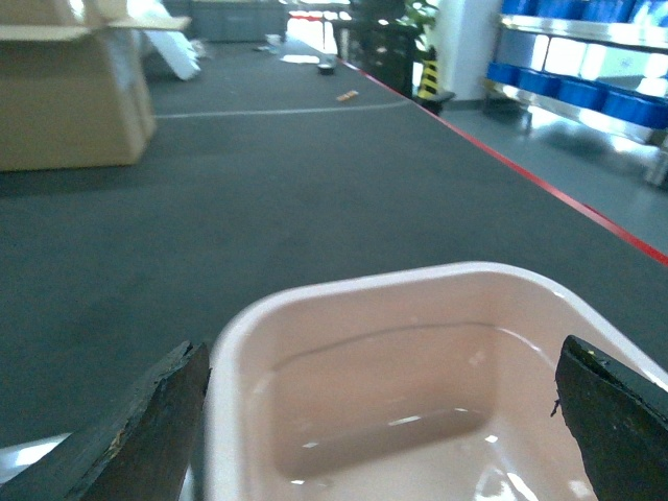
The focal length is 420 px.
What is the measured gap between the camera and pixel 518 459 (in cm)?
32.0

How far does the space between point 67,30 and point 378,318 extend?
732mm

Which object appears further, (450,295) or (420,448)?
(420,448)

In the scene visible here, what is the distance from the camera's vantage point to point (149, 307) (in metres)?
0.492

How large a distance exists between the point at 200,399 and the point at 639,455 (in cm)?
8.7

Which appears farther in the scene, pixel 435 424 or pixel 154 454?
pixel 435 424

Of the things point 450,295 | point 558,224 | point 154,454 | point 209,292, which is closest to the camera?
point 154,454

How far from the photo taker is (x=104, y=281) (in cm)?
53.1

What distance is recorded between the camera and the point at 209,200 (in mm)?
732

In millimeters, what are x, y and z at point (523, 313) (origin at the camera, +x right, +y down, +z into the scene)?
(126, 37, 295)

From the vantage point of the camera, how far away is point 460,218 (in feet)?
2.303

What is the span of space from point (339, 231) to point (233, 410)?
1.562ft

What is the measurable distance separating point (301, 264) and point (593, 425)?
1.640 ft

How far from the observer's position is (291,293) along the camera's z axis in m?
0.261

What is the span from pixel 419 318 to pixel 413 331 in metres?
0.011

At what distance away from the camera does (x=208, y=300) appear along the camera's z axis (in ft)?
1.660

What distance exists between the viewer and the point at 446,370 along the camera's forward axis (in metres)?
0.328

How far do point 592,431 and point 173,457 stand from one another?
0.284 feet

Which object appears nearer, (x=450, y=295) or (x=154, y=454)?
(x=154, y=454)

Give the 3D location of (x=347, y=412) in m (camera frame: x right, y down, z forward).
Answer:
(0.003, 0.117, 0.322)

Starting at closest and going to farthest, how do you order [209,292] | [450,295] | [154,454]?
[154,454], [450,295], [209,292]

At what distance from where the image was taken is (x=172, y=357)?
89 mm

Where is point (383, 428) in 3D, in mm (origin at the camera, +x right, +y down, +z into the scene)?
(32, 135, 336)
